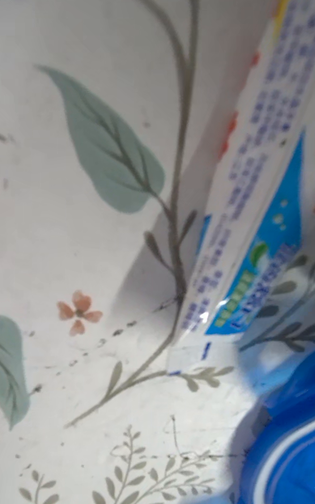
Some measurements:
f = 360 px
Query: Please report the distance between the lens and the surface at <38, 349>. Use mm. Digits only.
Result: 92
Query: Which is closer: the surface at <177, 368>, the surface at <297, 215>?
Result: surface at <297, 215>
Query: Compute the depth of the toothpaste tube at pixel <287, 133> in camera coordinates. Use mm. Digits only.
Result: 81
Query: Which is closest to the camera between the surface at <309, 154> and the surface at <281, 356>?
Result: surface at <309, 154>
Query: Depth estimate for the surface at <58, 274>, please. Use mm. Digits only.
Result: 91
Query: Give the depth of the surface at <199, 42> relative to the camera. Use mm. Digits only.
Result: 89
